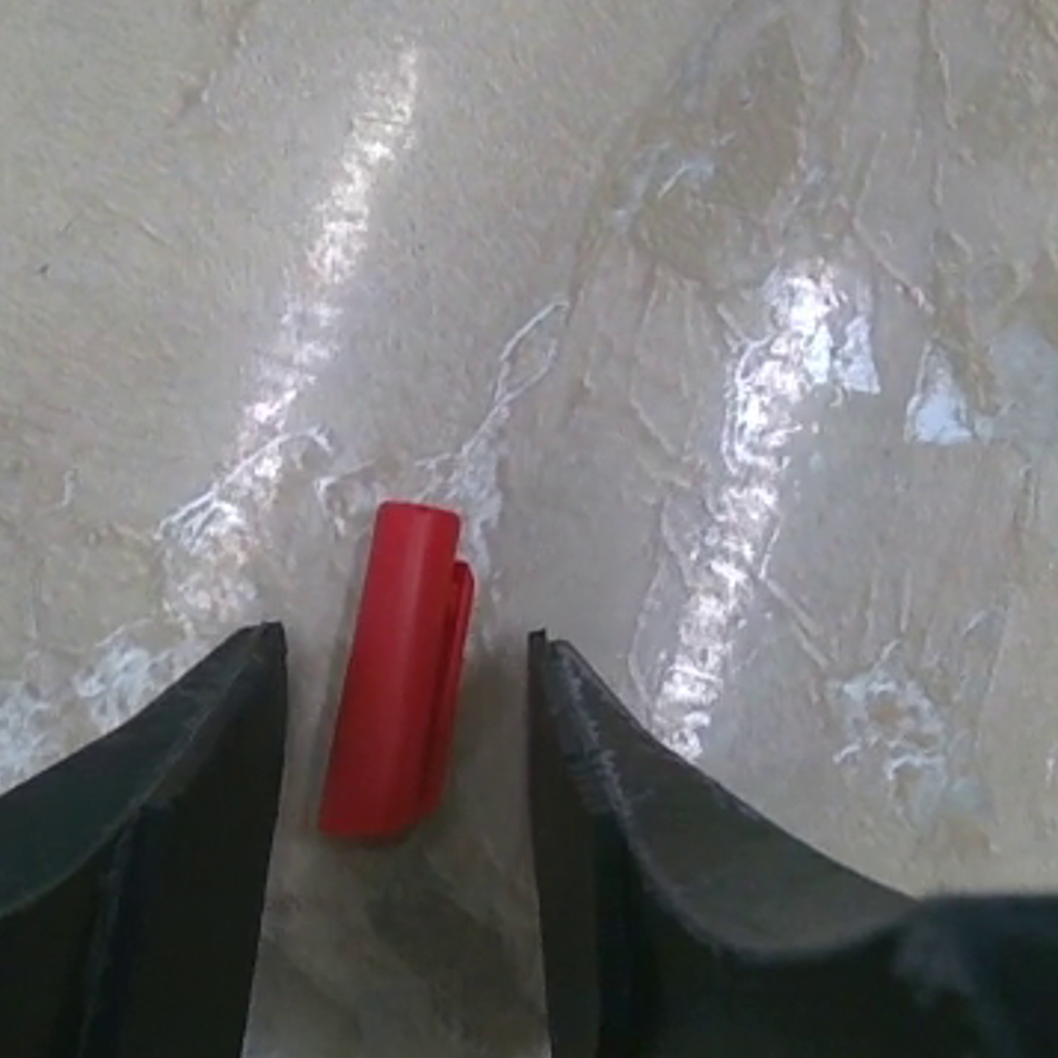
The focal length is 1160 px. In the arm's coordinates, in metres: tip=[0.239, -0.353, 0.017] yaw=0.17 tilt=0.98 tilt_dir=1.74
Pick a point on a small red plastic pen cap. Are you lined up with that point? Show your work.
Small red plastic pen cap: at (395, 706)
Where the gripper would land if it went straight down: (405, 668)
Offset right in the picture ≈ -0.001 m
Offset up in the picture ≈ -0.004 m
Picture right, in the arm's axes = (cos(yaw), sin(yaw)) = (cos(0.17), sin(0.17)) = (0.986, 0.169)
Picture up, in the arm's axes = (-sin(yaw), cos(yaw)) = (-0.169, 0.986)
Move = offset right × picture right + offset up × picture up = -0.001 × (0.986, 0.169) + (-0.004) × (-0.169, 0.986) = (0.000, -0.004) m
Goal = tip + move = (0.239, -0.353) + (0.000, -0.004) = (0.239, -0.357) m
Length of the move = √(0.000² + (-0.004)²) = 0.004 m
Lined up (within 0.02 m)? 0.004 < 0.02, so yes
